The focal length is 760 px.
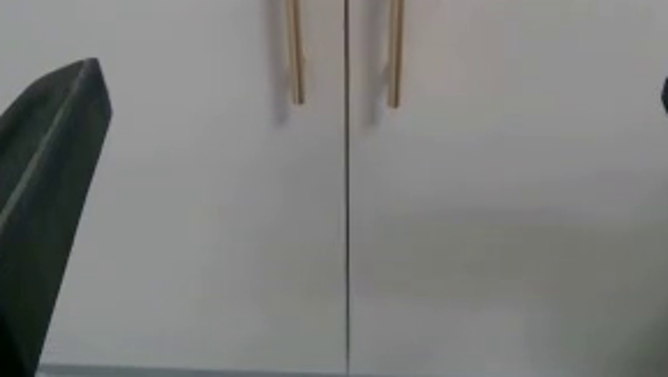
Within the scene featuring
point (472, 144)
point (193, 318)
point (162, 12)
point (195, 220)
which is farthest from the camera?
point (193, 318)

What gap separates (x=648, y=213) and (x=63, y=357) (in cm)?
69.8

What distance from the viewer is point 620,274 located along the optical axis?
0.809 m

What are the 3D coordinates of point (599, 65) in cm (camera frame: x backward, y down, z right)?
(-62.2, -10.2, 22.1)

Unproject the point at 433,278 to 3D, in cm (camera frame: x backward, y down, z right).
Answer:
(-82.7, 9.6, 10.7)

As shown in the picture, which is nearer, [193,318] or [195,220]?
[195,220]

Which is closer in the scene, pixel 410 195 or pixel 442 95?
pixel 442 95

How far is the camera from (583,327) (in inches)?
34.54

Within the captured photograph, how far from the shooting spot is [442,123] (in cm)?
67.4

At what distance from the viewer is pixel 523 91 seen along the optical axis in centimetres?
64.3

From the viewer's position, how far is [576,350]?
0.911 meters

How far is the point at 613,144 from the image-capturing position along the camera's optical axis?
0.682 meters

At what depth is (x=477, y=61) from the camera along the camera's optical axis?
2.043 feet

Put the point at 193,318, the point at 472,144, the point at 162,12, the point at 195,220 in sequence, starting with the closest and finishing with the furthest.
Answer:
the point at 162,12 → the point at 472,144 → the point at 195,220 → the point at 193,318

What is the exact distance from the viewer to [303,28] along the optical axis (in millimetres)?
608

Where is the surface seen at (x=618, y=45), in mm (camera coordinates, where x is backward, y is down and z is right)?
(-606, -117, 231)

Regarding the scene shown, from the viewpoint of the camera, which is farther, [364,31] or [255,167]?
[255,167]

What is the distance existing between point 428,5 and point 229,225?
31.9 centimetres

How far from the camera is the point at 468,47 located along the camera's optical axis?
61.3cm

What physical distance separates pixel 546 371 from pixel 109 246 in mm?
537

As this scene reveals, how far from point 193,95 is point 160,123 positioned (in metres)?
0.048

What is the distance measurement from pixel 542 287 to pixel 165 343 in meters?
0.445

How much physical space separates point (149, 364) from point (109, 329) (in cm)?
7.8
